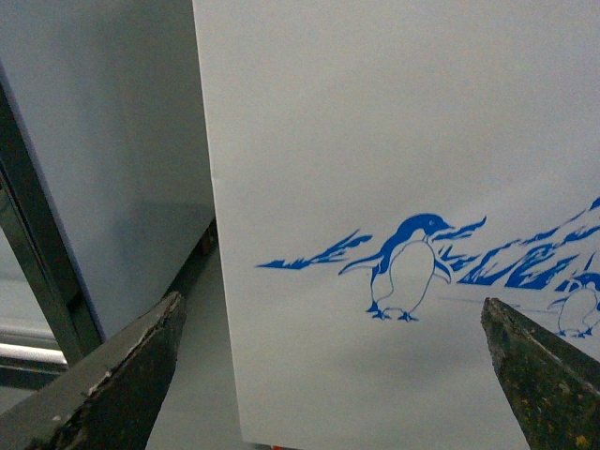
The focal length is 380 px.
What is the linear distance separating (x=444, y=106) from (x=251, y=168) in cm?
14.8

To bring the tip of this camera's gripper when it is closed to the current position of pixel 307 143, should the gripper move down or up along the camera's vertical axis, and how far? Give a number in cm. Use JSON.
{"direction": "up", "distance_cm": 8.6}

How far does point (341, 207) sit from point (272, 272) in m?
0.093

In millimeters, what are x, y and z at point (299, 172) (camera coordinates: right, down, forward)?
(0, -45, 293)

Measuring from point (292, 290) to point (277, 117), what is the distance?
16.0cm

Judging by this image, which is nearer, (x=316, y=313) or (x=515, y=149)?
(x=515, y=149)

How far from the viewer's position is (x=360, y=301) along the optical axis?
347mm

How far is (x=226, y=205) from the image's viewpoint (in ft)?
1.041

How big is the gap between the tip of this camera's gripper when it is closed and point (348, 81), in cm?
19.6

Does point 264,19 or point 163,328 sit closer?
point 163,328

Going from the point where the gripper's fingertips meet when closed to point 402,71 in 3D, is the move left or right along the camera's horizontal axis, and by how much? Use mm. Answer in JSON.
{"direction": "right", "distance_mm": 59}

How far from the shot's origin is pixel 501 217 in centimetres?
29.0

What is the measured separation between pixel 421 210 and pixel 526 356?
223mm

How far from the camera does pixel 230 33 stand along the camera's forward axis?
0.812 ft

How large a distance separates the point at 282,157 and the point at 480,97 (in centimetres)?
14.3

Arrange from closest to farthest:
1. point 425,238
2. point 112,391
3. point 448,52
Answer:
point 112,391 < point 448,52 < point 425,238

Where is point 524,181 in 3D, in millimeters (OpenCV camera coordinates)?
(166, -36, 274)

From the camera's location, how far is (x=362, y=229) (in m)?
0.311

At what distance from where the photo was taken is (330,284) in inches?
13.51

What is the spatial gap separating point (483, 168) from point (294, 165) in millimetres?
139

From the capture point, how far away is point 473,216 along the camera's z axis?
292 mm

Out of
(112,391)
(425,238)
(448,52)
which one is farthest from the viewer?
(425,238)

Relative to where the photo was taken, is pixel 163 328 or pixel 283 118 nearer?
pixel 163 328

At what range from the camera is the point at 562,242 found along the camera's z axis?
0.292 meters

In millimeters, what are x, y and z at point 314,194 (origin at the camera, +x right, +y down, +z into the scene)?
(12, -29, 301)

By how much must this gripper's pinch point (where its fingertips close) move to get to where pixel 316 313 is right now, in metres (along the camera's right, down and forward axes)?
(0.007, 0.059, 0.260)

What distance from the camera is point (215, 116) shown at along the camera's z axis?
0.278 meters
